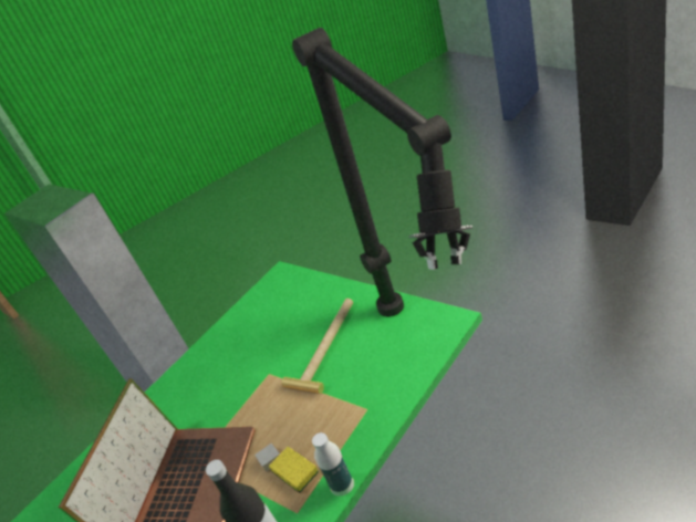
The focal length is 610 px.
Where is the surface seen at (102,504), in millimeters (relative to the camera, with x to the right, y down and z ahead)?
(-523, 520, 1271)

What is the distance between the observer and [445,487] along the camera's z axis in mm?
2060

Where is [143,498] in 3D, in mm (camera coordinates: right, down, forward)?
(-471, 547, 1378)

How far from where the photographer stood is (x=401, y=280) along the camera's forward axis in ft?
9.78

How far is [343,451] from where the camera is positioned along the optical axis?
1362 millimetres

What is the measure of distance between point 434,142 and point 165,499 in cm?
99.1

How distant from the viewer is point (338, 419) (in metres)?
1.44

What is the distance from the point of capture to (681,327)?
2.31 meters

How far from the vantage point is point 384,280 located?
5.275ft

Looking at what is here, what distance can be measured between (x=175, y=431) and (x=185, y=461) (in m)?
0.11

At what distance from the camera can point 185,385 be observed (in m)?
1.68

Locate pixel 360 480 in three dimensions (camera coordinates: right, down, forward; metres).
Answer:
(0.026, 0.468, 1.293)

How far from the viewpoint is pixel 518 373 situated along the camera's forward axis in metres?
2.35

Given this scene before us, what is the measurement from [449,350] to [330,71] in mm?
732

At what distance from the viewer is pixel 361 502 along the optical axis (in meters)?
2.10
